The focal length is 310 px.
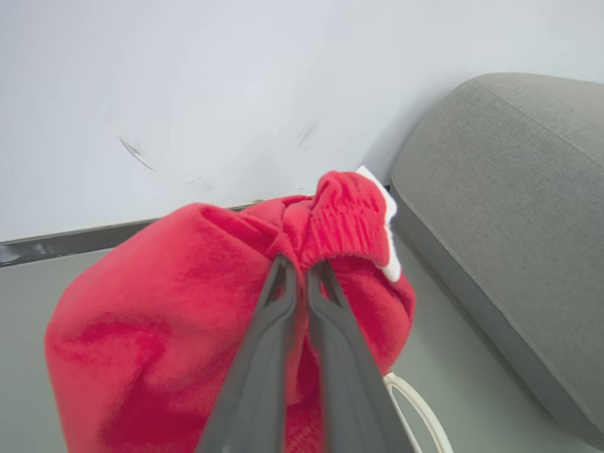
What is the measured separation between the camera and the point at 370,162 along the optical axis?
60.4cm

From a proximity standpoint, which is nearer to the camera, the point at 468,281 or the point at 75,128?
the point at 75,128

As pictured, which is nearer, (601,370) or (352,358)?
(352,358)

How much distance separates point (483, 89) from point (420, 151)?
0.412ft

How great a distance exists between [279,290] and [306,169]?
48.2 cm

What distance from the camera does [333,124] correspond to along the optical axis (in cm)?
49.2

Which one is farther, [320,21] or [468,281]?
[468,281]

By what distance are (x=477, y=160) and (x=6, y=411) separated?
2.158ft

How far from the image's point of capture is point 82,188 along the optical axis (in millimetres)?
406

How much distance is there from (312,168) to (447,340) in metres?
0.370

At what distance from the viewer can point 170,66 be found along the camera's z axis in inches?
13.14

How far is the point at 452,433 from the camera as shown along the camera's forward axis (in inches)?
16.29

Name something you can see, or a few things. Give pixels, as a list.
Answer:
- red fabric (155, 326)

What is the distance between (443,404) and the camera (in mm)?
437

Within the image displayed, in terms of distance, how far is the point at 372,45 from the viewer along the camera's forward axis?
409 millimetres

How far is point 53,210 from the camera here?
1.351 ft

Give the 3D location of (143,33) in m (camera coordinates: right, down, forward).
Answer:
(-0.158, -0.193, 0.299)

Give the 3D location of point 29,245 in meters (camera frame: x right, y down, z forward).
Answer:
(-0.386, 0.027, 0.432)
